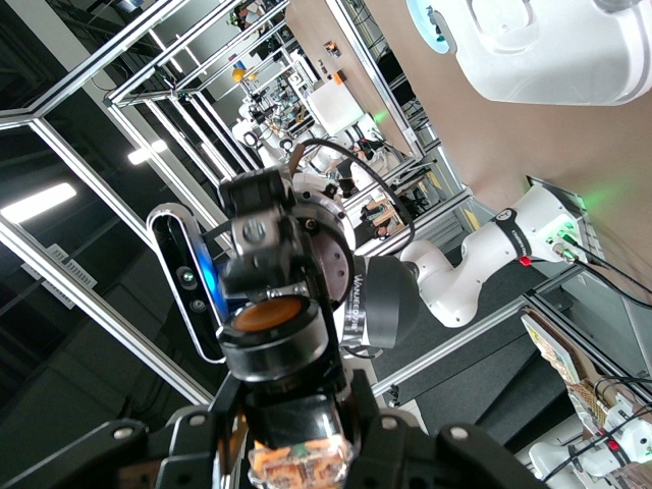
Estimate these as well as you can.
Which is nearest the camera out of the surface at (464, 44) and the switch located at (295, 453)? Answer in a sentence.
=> For the surface at (464, 44) versus the switch located at (295, 453), closer to the camera is the switch located at (295, 453).
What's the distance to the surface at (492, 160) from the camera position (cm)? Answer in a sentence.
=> The surface at (492, 160) has a depth from the camera of 116.7 centimeters.
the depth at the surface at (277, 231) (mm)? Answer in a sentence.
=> The surface at (277, 231) lies at roughly 179 millimeters from the camera.
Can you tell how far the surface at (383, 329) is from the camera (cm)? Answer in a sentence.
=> From the viewpoint of this photo, the surface at (383, 329) is 43.3 centimeters away.
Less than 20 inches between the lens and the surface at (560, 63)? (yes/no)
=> yes
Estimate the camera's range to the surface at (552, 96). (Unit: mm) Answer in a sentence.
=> The range from the camera to the surface at (552, 96) is 421 millimeters.
